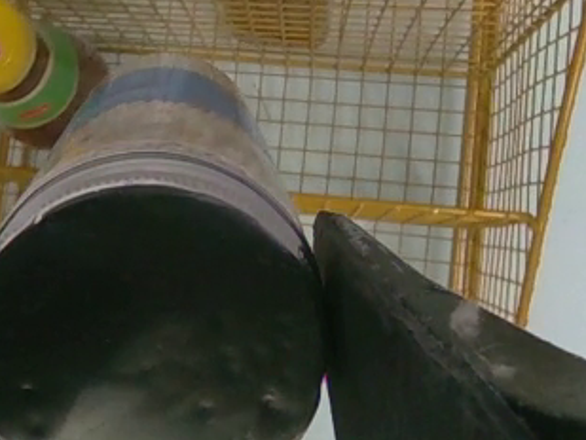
> What's the distance from my viewpoint to pixel (201,429)? I need it in metres. Round it.
Somewhere near 0.12 metres.
> Please determine how far apart pixel (222,183) and pixel (201,429) are. I need it in metres. Round it.
Close to 0.04 metres.
> Can you tell how far the spice jar at (150,342) is from the camera? I need it in metres. Round it.
Maybe 0.12 metres.
> How much distance lies between pixel (442,308) and the spice jar at (150,342), point to point? I need it in metres. Round it.
Best guess: 0.04 metres.
